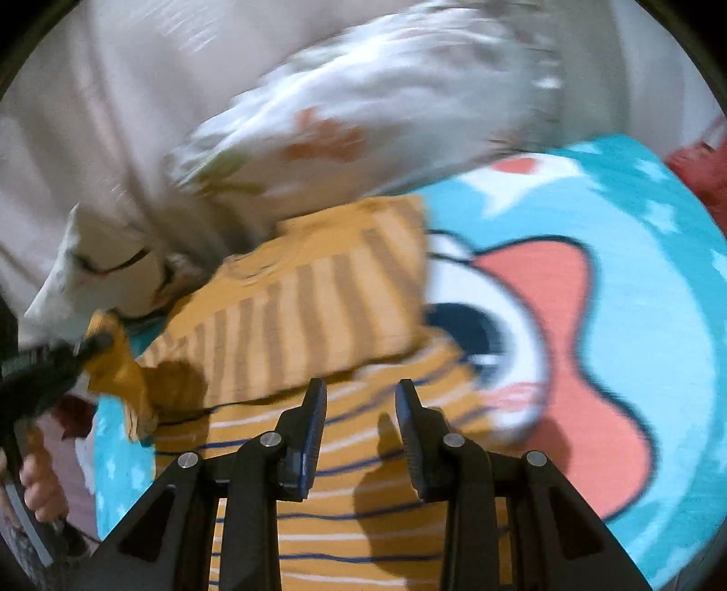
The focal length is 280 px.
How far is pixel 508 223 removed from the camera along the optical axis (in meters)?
0.24

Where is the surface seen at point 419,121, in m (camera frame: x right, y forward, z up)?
(0.057, 0.215, 0.180)

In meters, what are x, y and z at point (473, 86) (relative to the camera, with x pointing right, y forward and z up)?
(0.108, 0.183, 0.213)

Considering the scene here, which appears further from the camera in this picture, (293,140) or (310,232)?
(310,232)

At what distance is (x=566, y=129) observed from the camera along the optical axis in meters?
0.23

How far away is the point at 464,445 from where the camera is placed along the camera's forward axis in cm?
7.6

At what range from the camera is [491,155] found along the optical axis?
9.95 inches

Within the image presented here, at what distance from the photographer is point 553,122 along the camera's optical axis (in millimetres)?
220

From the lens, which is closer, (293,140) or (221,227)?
(293,140)

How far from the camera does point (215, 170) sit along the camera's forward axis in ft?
0.80

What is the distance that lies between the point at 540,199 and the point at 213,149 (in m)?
0.35

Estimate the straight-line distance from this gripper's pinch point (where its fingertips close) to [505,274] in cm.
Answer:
17.4

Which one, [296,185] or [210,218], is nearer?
[296,185]

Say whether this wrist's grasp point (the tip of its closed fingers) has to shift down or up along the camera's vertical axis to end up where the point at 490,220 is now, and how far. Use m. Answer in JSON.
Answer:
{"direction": "up", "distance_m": 0.132}

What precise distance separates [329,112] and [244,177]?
0.11 metres

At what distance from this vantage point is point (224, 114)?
0.21 m

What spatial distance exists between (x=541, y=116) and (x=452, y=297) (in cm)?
24.9

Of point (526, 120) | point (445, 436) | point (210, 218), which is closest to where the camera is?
point (445, 436)

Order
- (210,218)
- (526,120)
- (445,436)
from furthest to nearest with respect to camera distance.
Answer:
(210,218), (526,120), (445,436)

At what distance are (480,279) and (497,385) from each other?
0.10 metres

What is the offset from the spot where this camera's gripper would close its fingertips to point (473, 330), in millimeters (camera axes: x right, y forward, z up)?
(90, 80, 23)

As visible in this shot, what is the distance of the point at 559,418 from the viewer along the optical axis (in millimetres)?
151

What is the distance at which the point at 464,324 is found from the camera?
0.703 feet

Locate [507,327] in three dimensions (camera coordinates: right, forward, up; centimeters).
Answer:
(11.8, 20.1, -1.1)

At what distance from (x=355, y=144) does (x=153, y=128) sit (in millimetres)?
245

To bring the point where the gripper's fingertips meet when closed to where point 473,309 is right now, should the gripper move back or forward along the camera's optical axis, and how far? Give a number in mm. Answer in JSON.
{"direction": "forward", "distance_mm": 89}
